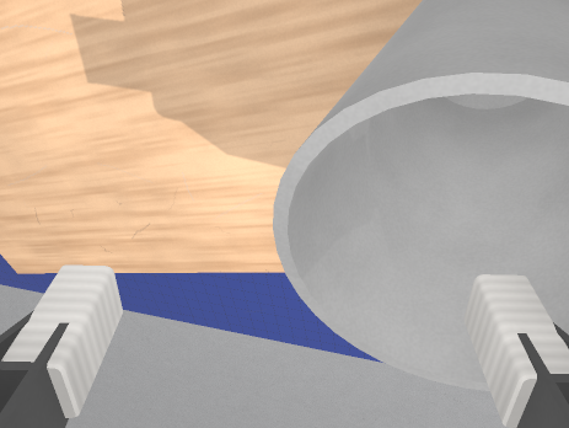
Question: Which one is closer to the lens, the surface at (466, 421) or the cup at (460, 177), in this image?
Options: the surface at (466, 421) | the cup at (460, 177)
Answer: the cup at (460, 177)

Question: Tell me the depth offset from the surface at (424, 16) to the surface at (255, 150).
Options: 4.8 centimeters | 11.7 centimeters | 7.5 centimeters | 18.2 centimeters
Answer: 11.7 centimeters

Question: Taking 6.4 centimeters as the threshold, is the surface at (481, 26) beyond it from the camera?
Options: No | Yes
Answer: Yes

Question: From this vantage point, how far off is the surface at (492, 0)?
Options: 6.1 centimeters | 9.7 centimeters
Answer: 9.7 centimeters

Question: Say the depth of the surface at (137, 90).
Options: 44.4 centimeters | 22.3 centimeters | 88.2 centimeters
Answer: 22.3 centimeters

Question: How far away does the surface at (315, 389) sit from the point where this was shot?
Options: 94.5 centimeters | 178.5 centimeters
Answer: 178.5 centimeters

Question: Report the point-to-point distance between the cup at (460, 177) and the surface at (137, 90).
Options: 30.0 centimeters | 14.7 centimeters
Answer: 14.7 centimeters

Question: The surface at (424, 16) and the surface at (492, 0): distance?
Answer: 1.4 centimeters

